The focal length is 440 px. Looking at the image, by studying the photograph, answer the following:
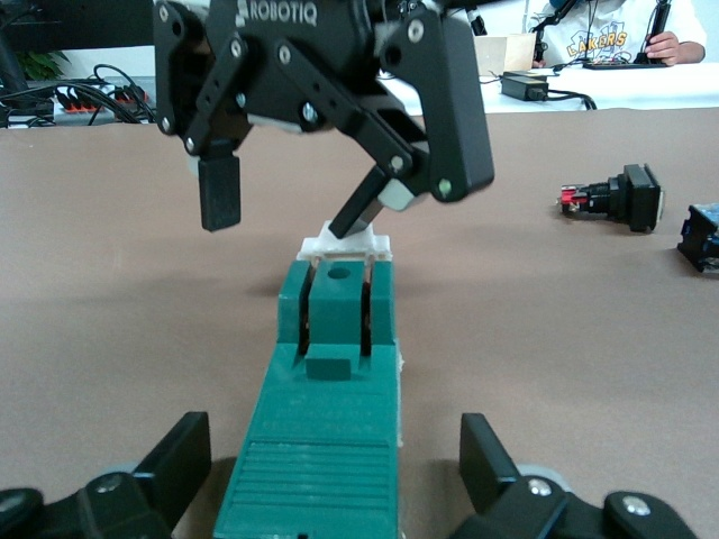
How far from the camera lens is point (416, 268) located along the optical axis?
10.43 inches

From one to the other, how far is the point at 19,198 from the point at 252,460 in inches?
16.21

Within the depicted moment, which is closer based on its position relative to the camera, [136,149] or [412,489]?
[412,489]

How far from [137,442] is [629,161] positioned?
48.4cm

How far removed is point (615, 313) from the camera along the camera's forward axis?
8.66 inches

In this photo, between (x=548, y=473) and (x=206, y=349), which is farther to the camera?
(x=206, y=349)

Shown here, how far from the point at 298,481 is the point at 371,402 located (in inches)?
1.27

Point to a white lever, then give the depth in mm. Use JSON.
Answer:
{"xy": [348, 238], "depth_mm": 201}

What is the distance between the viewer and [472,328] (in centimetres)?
21.3

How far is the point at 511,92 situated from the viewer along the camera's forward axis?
2.846 feet

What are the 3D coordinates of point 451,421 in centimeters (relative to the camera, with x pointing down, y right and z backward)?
(5.6, 3.3, -16.4)

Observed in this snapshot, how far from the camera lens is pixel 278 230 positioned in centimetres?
31.7

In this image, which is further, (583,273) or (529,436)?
(583,273)

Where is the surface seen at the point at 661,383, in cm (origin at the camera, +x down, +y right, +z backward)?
(4.5, 12.3, -17.8)

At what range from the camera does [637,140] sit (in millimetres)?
505

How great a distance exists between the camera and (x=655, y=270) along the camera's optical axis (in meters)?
0.26

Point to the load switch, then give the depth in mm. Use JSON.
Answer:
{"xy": [326, 427], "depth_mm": 124}

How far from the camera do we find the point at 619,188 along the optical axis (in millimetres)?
305

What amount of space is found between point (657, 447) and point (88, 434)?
208 mm
